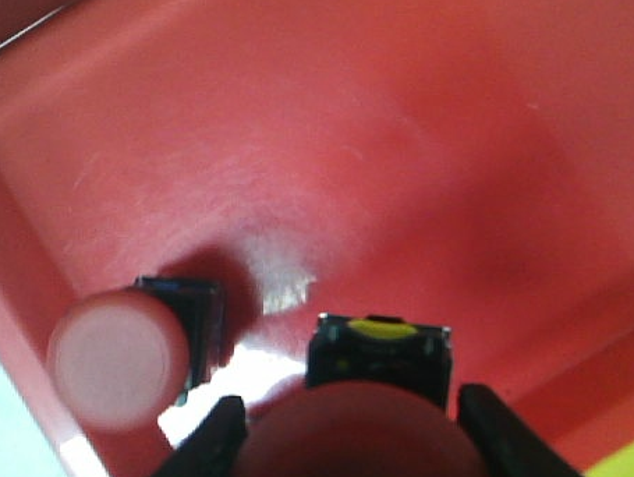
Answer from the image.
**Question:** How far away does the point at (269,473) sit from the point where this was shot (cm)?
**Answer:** roughly 8.3 centimeters

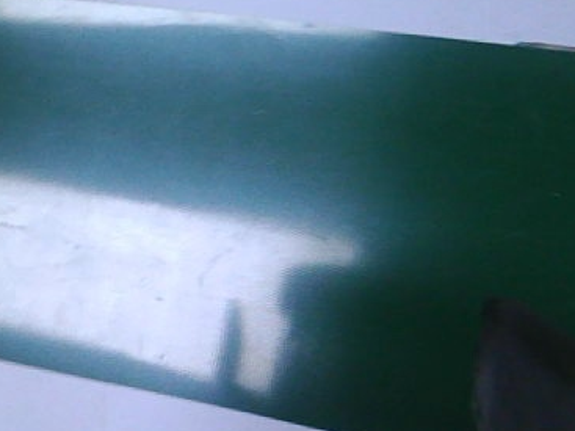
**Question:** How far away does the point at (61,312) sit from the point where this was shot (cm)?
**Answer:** roughly 28.3 centimeters

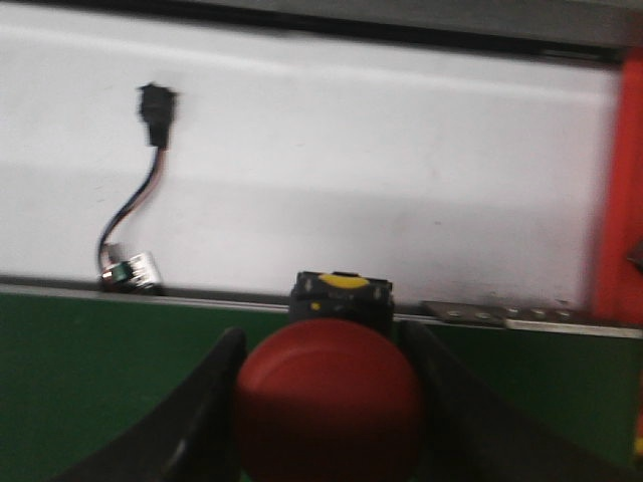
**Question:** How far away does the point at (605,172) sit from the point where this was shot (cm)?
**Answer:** roughly 33.0 centimeters

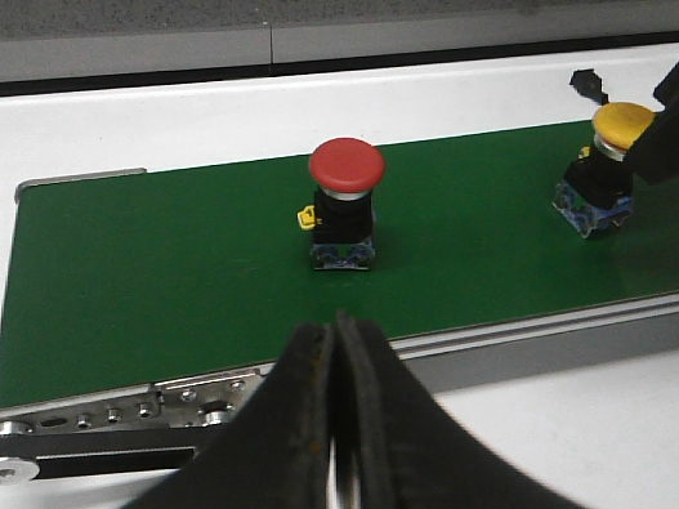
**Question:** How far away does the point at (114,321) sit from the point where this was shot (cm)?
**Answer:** roughly 33.7 centimeters

